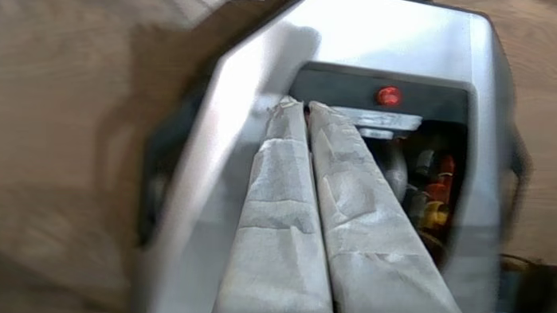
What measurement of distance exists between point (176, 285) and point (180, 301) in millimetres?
26

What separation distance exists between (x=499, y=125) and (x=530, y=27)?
0.38 metres

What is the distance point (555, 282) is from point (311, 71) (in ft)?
2.69

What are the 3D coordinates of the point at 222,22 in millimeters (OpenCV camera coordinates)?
(-91, -221, 851)

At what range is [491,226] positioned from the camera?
81.0 cm

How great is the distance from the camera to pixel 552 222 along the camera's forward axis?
3.950 ft

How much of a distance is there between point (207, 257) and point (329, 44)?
31.6 cm

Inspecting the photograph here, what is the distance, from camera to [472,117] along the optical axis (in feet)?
2.45

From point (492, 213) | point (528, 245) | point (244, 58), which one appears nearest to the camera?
point (244, 58)

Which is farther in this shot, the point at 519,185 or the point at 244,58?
the point at 519,185

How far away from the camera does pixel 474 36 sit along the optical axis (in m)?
0.70

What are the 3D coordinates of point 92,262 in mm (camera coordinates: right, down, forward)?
(-331, 189, 914)

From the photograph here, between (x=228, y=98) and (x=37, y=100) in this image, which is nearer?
(x=228, y=98)

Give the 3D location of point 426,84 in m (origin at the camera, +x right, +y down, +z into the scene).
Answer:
(0.201, -0.098, 0.707)

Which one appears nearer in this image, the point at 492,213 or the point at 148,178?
the point at 148,178

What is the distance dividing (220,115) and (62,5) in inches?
13.75

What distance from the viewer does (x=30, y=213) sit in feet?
2.81

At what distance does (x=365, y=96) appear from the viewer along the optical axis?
0.69 metres

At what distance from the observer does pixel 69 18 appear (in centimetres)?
78.4

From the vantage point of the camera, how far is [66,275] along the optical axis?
2.982 feet

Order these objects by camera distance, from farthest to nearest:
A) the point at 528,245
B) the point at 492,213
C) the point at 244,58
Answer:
1. the point at 528,245
2. the point at 492,213
3. the point at 244,58

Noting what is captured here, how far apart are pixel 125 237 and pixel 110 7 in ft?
1.30

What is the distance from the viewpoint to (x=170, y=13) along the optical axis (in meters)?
0.82
